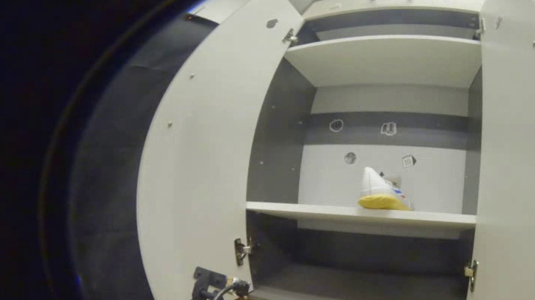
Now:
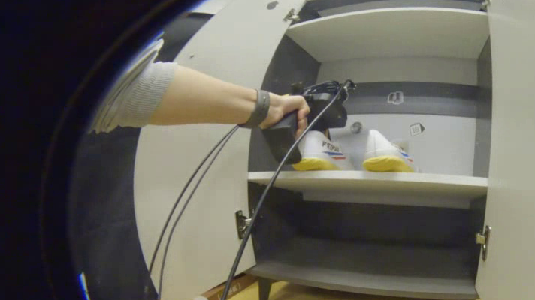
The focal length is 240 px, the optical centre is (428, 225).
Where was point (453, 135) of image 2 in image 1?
[443, 167]
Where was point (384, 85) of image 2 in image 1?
[378, 116]
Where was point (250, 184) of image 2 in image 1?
[248, 212]
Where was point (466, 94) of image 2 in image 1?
[456, 126]
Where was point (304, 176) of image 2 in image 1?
[300, 209]
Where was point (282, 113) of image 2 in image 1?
moved
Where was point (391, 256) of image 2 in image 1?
[383, 285]
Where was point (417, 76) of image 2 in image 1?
[410, 107]
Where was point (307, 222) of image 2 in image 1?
[301, 248]
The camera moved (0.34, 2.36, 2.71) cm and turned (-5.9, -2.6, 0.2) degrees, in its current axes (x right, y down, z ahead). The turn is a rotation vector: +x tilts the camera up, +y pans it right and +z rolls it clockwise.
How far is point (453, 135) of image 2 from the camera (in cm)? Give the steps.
In image 1: (443, 167)
Lens distortion: too large to triangulate
Estimated depth ≈ 60.8 cm
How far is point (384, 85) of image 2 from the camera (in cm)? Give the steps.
In image 1: (378, 116)
Lens distortion: too large to triangulate
Estimated depth ≈ 57.4 cm
